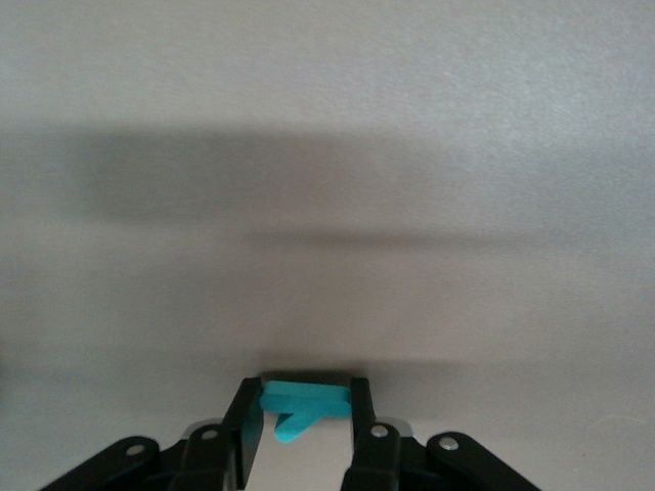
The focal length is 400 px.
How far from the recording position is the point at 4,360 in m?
0.160

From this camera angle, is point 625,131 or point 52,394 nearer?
point 625,131

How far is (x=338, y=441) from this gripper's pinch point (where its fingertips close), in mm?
23

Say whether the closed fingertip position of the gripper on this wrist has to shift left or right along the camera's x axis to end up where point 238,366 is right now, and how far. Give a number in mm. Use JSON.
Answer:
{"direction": "left", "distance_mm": 26}

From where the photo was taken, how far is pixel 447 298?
0.146m

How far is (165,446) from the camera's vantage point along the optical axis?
0.170 meters

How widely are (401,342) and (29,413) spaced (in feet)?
0.525

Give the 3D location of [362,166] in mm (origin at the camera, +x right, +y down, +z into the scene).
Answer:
(11, -28, 134)

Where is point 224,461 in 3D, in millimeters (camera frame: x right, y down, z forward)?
(-27, 54, 101)

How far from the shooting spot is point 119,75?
12.8 centimetres

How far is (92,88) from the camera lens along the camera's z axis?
12.9 cm

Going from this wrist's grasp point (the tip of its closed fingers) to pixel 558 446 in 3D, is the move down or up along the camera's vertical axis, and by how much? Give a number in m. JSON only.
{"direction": "down", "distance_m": 0.019}

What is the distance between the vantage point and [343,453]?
16.7cm

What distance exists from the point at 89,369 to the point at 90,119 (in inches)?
3.88

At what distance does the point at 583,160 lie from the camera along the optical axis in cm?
13.0

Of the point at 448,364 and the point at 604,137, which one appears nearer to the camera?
the point at 604,137

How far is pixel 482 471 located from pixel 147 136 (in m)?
0.141

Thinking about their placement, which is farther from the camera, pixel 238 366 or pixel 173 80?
pixel 238 366

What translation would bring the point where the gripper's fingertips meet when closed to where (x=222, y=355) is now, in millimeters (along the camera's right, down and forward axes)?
(-32, -21, -8)

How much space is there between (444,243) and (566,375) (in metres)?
0.074

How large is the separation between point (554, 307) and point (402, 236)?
63 millimetres

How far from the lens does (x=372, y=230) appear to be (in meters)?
0.140

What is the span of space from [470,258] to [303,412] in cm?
8.3

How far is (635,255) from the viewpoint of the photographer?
139 mm

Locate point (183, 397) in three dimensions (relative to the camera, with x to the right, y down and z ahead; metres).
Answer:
(-0.061, 0.061, 0.162)
